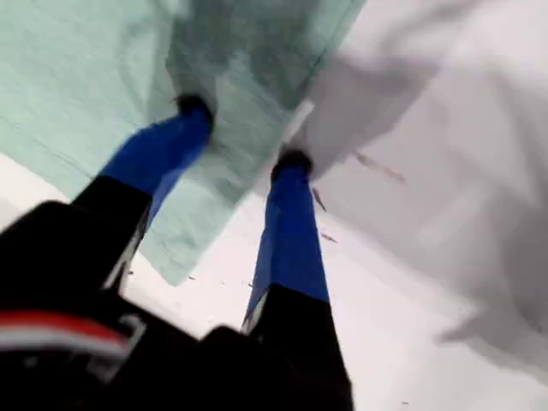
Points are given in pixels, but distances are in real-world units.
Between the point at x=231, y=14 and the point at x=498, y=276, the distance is 12.0 centimeters.
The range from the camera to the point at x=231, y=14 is 11.9 centimeters.
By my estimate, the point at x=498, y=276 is 14.2 centimeters from the camera.
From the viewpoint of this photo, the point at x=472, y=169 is 12.2 centimeters away.
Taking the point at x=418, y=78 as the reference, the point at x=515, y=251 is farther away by 2.1 centimeters.
